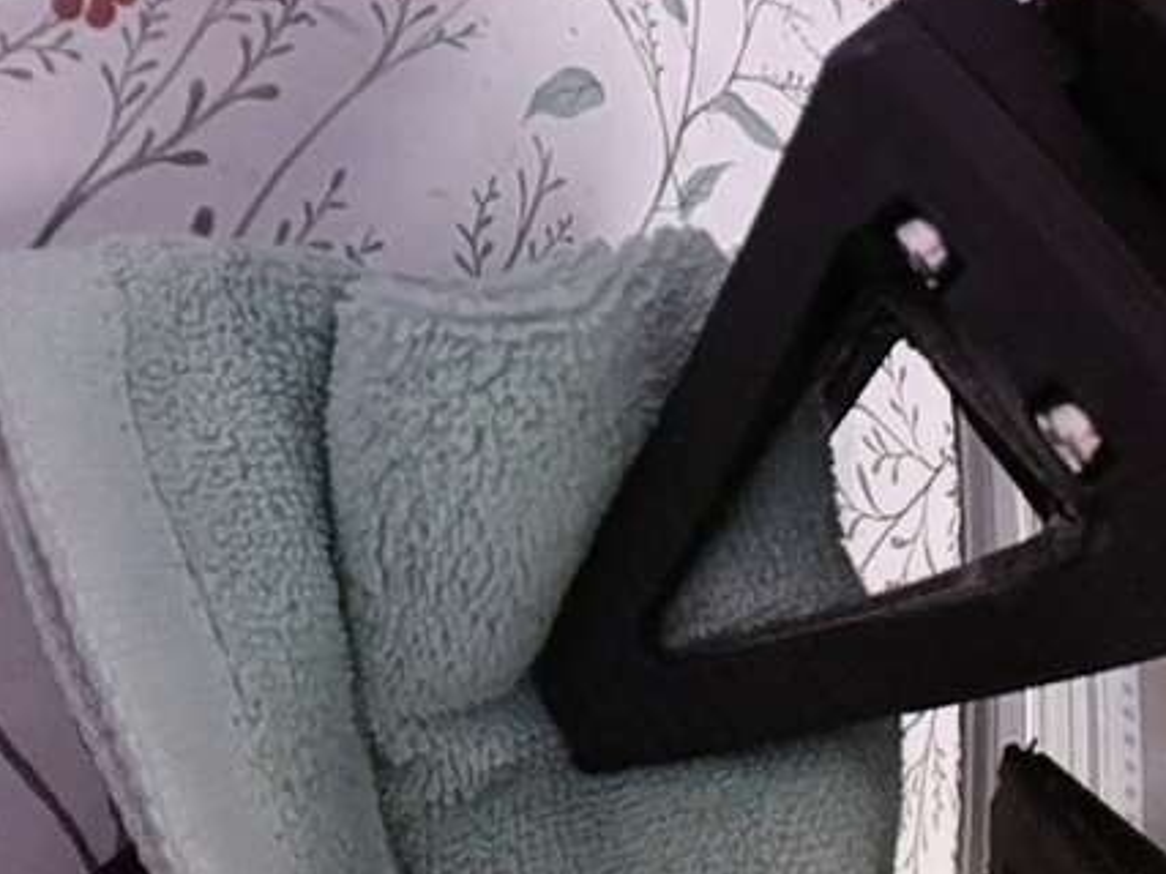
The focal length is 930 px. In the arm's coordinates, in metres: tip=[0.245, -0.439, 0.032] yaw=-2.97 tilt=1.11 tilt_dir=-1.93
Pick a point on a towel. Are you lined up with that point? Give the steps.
Towel: at (301, 490)
Where the gripper would land, going straight down: (639, 812)
Error right in the picture ≈ -0.037 m
Error up in the picture ≈ 0.031 m
Picture right, in the arm's axes = (cos(yaw), sin(yaw)) = (cos(-2.97), sin(-2.97)) = (-0.985, -0.171)
Picture up, in the arm's axes = (-sin(yaw), cos(yaw)) = (0.171, -0.985)
Move = error right × picture right + error up × picture up = -0.037 × (-0.985, -0.171) + 0.031 × (0.171, -0.985) = (0.042, -0.024) m
Goal = tip + move = (0.245, -0.439) + (0.042, -0.024) = (0.287, -0.463) m
Length of the move = √(0.042² + (-0.024)²) = 0.048 m
Lined up (within 0.02 m)? 0.048 ≥ 0.02, so no
